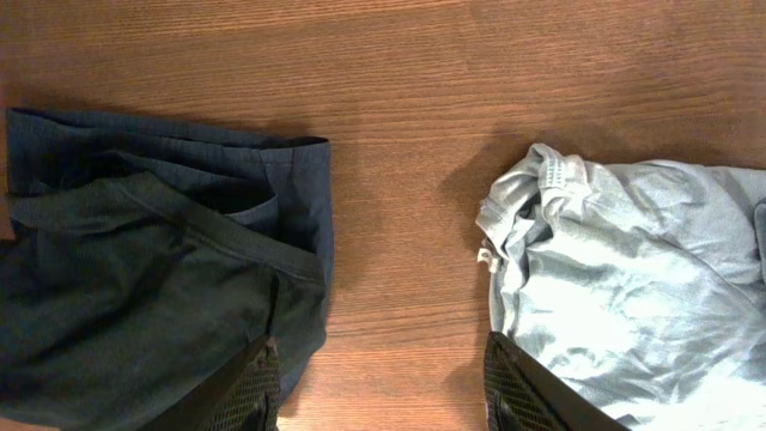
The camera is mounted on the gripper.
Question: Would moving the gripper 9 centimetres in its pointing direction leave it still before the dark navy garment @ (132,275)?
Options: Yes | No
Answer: Yes

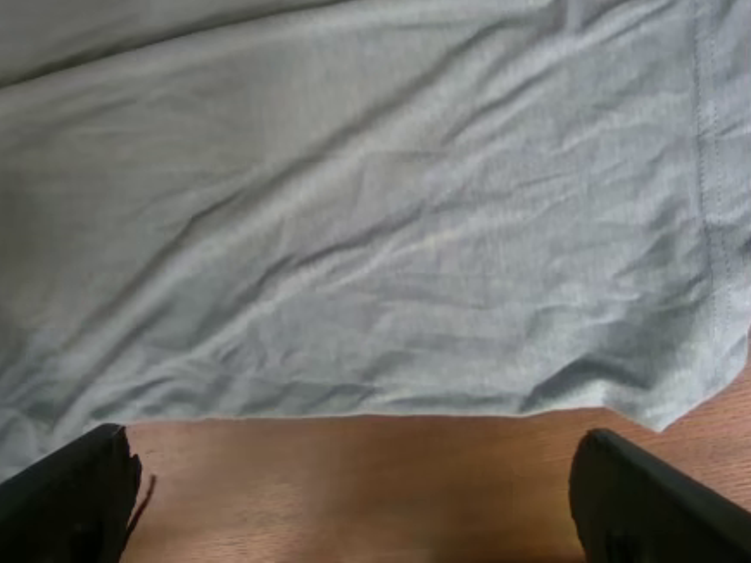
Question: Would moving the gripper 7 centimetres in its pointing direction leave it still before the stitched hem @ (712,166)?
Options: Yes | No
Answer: Yes

